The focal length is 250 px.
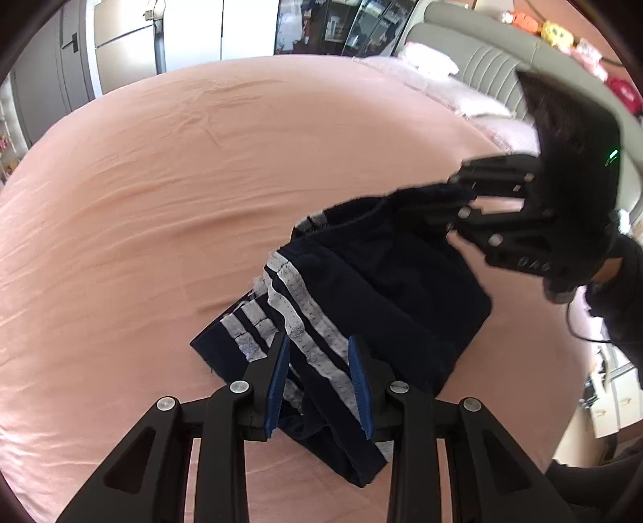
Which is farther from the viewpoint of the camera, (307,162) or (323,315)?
(307,162)

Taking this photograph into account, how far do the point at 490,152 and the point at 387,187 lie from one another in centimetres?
47.1

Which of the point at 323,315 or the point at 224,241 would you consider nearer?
the point at 323,315

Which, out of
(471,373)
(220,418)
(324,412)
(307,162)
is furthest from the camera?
(307,162)

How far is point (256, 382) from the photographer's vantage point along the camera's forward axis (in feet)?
0.274

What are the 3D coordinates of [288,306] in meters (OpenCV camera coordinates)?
(-0.019, 0.021, 0.150)

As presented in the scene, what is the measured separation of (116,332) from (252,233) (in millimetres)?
163

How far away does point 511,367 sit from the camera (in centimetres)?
19.4

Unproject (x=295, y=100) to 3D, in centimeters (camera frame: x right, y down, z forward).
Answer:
(-5.0, -35.8, 41.9)

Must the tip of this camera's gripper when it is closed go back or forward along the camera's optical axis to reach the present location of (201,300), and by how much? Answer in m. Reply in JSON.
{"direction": "forward", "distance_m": 0.058}

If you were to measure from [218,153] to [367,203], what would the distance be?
0.228 meters

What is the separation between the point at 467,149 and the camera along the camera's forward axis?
43.8 centimetres

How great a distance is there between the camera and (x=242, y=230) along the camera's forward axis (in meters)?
0.227

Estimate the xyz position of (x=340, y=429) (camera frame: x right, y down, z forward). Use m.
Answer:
(0.013, 0.091, 0.121)

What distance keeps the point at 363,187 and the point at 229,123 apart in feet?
0.837

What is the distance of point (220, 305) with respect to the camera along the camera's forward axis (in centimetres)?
18.8

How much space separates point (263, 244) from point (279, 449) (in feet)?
0.572

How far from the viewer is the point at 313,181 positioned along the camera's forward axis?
0.276 m

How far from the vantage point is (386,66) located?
0.773 m

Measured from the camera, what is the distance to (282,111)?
37.9 cm

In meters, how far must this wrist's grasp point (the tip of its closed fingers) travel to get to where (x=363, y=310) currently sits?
0.033

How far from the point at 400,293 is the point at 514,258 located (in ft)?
0.256

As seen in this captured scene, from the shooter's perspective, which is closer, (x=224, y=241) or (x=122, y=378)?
(x=122, y=378)

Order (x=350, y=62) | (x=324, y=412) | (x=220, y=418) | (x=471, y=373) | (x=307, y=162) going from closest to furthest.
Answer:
(x=220, y=418) < (x=324, y=412) < (x=471, y=373) < (x=307, y=162) < (x=350, y=62)

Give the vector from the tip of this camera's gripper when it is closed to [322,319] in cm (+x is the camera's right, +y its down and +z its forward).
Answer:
(0.2, -0.7, 1.4)

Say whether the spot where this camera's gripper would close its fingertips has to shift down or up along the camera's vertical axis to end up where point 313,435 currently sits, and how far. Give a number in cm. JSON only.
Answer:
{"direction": "down", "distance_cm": 6.9}

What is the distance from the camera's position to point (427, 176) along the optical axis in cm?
32.6
